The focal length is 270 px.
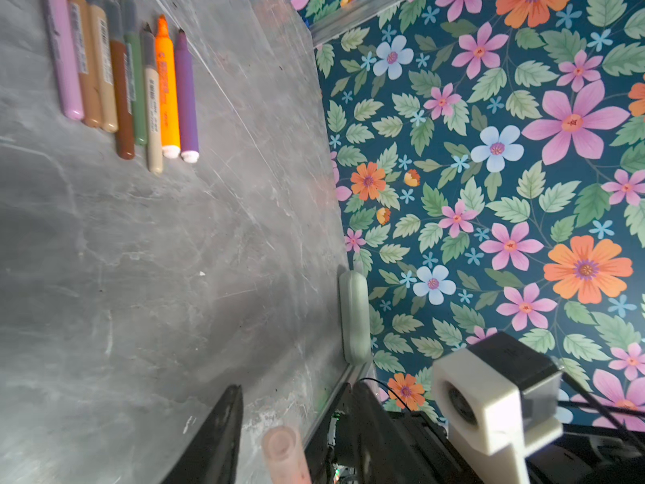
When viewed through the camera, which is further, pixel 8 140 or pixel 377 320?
pixel 377 320

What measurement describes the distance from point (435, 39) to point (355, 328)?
60.7 centimetres

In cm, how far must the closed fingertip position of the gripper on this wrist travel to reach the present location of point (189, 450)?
4.1

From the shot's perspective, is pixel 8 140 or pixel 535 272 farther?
pixel 535 272

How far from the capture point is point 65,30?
0.16 metres

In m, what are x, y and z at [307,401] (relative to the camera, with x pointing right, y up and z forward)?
(-0.023, -0.212, 0.380)

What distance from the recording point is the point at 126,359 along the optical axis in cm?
17.0

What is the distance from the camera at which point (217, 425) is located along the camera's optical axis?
6.7cm

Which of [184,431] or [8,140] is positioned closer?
[8,140]

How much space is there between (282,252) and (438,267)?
16.76 inches

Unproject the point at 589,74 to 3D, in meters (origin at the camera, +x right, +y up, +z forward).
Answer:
(0.477, 0.281, 0.535)

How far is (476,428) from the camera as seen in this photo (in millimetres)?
133

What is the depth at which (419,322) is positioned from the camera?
67.7 cm

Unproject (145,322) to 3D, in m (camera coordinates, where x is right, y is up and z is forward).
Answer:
(-0.129, -0.054, 0.186)

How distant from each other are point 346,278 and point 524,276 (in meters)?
0.37

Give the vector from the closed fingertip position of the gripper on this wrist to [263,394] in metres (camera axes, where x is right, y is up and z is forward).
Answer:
(-0.058, -0.107, 0.201)

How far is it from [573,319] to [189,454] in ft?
2.40

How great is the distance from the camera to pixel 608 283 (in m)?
0.55

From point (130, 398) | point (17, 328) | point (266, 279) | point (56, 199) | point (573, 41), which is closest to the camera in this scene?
point (17, 328)

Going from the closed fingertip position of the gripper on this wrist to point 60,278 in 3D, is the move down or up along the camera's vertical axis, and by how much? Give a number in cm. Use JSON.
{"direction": "up", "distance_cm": 3.2}

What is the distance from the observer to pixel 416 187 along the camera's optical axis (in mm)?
658

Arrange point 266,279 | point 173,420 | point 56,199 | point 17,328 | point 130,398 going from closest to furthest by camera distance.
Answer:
point 17,328
point 56,199
point 130,398
point 173,420
point 266,279

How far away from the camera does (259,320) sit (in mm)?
307

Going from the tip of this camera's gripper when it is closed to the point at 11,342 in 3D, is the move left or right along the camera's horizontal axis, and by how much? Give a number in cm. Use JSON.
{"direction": "left", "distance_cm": 14.7}

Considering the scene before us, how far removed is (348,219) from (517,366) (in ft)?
1.97

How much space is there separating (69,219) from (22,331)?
6.2 cm

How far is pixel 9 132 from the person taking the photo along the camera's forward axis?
0.13 meters
